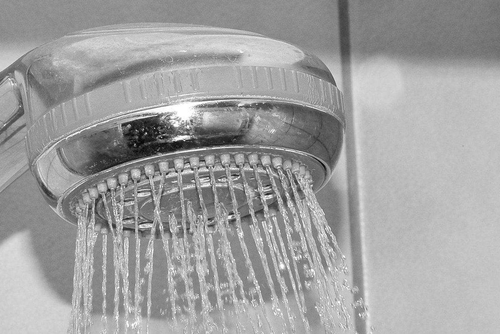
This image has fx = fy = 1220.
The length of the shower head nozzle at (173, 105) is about 8.3 centimetres.
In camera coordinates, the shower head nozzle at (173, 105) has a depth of 31.3 centimetres.
